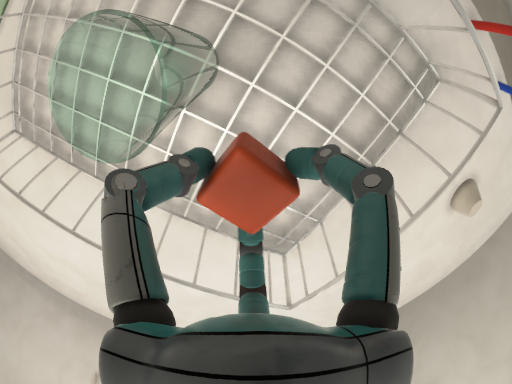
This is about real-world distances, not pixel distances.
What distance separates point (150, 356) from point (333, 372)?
0.033 m

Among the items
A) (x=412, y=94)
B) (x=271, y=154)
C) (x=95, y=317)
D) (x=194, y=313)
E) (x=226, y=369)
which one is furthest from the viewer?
(x=95, y=317)

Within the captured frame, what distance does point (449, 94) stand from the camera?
0.221 metres

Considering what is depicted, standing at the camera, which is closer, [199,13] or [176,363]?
[176,363]

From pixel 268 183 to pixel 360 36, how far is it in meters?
0.256

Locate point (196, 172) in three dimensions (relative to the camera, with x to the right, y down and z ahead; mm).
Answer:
(-29, -10, 98)

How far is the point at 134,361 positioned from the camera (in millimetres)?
27

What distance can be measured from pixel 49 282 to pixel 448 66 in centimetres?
195.1

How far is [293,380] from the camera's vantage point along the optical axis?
1.9 cm

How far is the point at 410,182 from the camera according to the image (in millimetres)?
337

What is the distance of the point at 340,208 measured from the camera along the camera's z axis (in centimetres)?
37.5

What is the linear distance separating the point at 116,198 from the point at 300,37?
262 mm

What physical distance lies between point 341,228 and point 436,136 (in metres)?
0.273

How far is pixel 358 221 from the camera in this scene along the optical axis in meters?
0.065

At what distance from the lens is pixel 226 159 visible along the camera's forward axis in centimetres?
10.0

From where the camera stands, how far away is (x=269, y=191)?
107 mm

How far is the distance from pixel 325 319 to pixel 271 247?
2.159 feet

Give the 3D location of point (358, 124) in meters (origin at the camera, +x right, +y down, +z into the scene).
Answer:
(0.153, -0.101, 0.274)

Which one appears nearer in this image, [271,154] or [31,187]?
[271,154]

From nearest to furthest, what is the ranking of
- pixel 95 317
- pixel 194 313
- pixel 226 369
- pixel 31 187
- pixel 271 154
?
1. pixel 226 369
2. pixel 271 154
3. pixel 31 187
4. pixel 194 313
5. pixel 95 317

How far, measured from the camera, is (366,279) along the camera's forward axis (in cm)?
4.9

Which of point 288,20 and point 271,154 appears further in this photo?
point 288,20

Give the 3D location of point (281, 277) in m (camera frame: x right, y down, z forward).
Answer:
(0.069, 0.231, 0.526)
